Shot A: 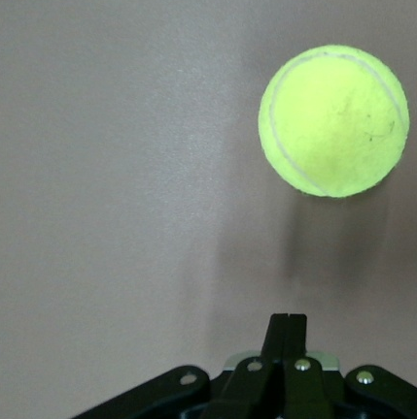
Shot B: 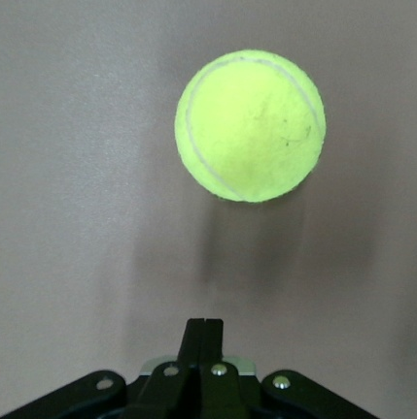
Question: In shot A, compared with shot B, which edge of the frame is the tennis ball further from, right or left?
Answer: left

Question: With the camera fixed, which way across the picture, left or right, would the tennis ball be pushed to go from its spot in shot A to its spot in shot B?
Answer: left

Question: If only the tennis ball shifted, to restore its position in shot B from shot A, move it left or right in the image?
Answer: left

